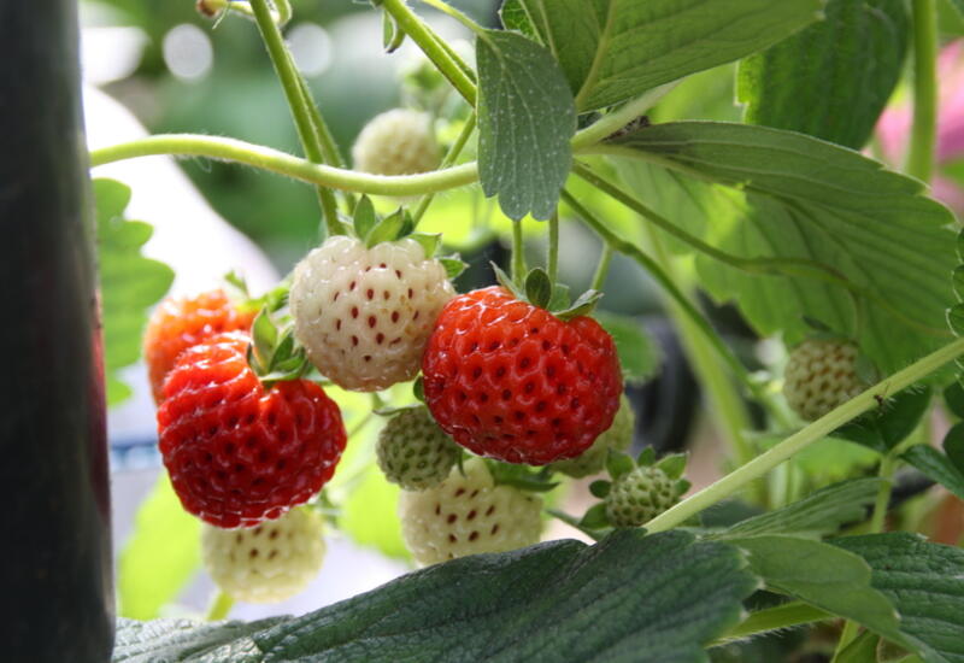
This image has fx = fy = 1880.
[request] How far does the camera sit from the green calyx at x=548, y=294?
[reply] about 30.9 cm
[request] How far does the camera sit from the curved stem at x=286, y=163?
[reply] about 30.9 cm
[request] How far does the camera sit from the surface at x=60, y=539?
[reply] about 25.7 cm
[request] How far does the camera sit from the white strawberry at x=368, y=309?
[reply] about 30.5 cm
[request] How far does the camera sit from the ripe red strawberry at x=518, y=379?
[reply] about 29.9 cm
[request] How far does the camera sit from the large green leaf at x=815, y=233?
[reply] about 35.2 cm
